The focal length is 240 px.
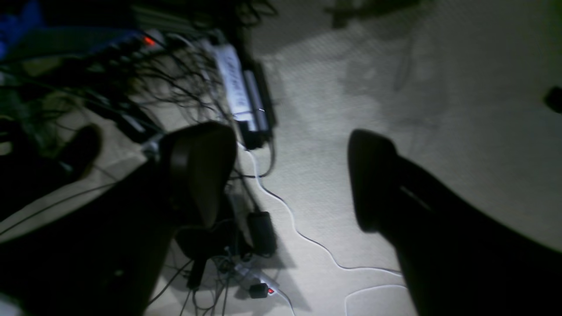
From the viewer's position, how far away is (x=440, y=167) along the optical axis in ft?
0.862

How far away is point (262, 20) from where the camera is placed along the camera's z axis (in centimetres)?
23.3

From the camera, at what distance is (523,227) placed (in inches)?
10.94
